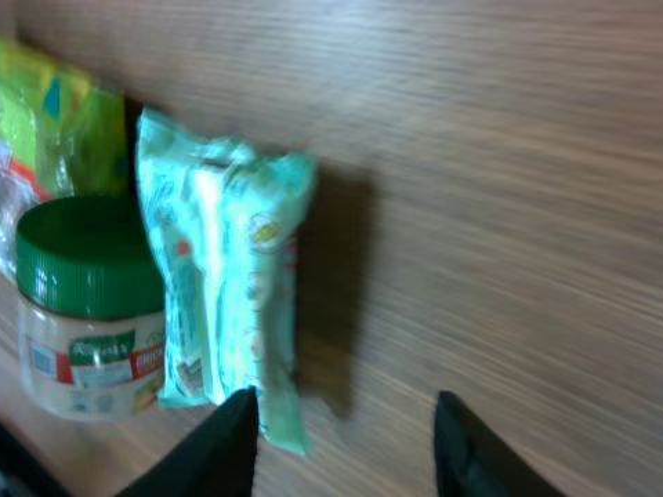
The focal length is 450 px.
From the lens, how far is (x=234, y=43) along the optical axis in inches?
6.82

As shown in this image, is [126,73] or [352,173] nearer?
[352,173]

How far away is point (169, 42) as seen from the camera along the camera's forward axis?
19.3 cm

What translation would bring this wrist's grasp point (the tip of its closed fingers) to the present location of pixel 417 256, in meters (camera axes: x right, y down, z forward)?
(0.026, -0.032, 0.055)

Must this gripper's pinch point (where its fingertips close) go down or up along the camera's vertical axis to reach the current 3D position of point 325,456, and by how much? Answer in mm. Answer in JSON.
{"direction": "down", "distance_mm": 59}

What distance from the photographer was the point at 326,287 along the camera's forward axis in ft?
0.578

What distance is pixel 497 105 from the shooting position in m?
0.125

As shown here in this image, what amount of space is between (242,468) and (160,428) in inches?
8.87

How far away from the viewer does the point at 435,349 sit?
0.155m

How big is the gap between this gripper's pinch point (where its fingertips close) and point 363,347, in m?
0.079

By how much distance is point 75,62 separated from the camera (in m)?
0.237

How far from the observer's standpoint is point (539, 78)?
117 mm

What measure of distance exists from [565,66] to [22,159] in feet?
0.860

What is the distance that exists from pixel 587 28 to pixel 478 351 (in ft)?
0.321

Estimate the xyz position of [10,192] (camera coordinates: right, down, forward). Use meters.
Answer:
(-0.178, -0.031, 0.252)

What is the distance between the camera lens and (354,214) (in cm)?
16.1

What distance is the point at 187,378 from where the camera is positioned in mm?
184

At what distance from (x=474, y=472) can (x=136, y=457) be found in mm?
309

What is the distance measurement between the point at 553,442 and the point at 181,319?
5.39 inches

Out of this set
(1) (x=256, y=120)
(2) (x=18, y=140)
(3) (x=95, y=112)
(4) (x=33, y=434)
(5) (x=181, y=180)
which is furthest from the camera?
(4) (x=33, y=434)

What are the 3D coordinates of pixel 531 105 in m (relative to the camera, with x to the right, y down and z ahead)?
(0.055, -0.039, 0.120)

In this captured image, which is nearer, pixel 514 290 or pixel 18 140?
pixel 514 290

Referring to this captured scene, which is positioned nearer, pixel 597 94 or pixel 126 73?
pixel 597 94

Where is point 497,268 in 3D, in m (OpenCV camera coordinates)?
(0.051, 0.006, 0.136)

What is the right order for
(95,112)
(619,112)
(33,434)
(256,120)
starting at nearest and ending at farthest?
(619,112)
(256,120)
(95,112)
(33,434)

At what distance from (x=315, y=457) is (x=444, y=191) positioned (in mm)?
137

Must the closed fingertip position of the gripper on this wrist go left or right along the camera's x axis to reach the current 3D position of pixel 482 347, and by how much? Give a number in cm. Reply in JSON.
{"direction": "right", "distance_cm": 4.7}
